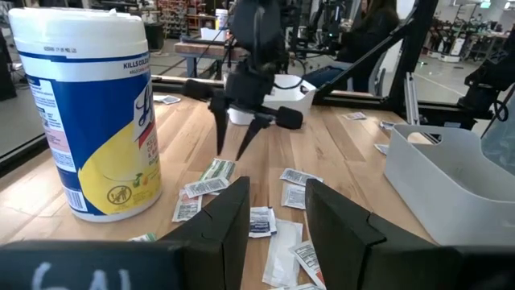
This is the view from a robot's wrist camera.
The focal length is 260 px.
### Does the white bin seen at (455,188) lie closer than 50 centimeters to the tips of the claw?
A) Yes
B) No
A) Yes

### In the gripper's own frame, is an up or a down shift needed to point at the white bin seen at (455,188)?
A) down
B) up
A) down

